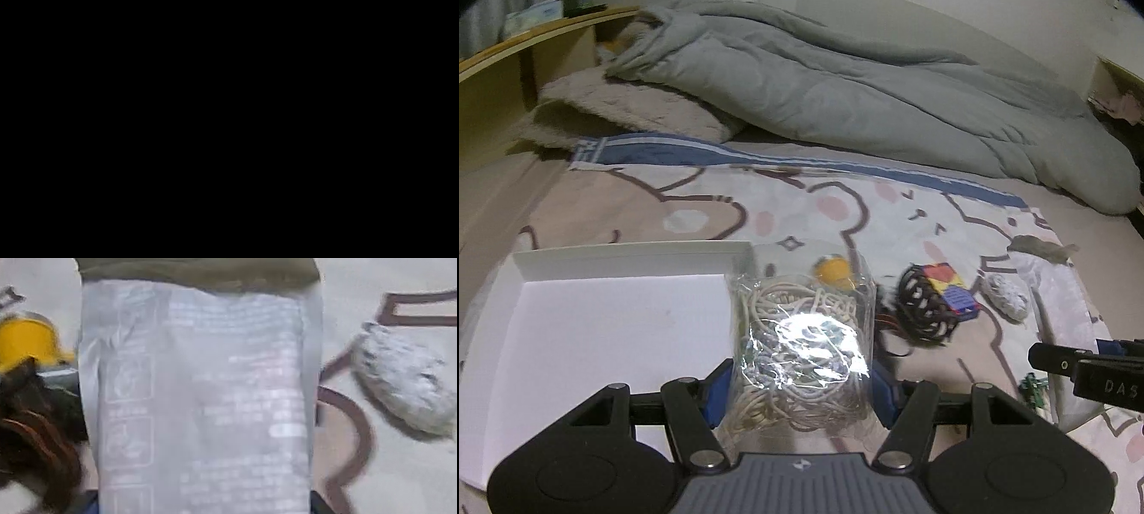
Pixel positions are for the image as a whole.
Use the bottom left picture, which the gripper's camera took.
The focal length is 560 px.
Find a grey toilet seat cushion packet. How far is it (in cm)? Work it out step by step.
Position in the image: (202, 415)
Opposite edges: (93, 450), (312, 443)
Span in pixels = sqrt((312 - 93)^2 + (450 - 443)^2) = 219 px
Physical span: about 5.2 cm
Depth = focal length * physical span / span in pixels = 560 * 5.2 / 219 = 13.3 cm
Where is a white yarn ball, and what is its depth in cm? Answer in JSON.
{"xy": [404, 389], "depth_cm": 31.9}
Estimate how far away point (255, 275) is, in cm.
15.3
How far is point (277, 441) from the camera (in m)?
0.13
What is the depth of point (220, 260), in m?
0.15
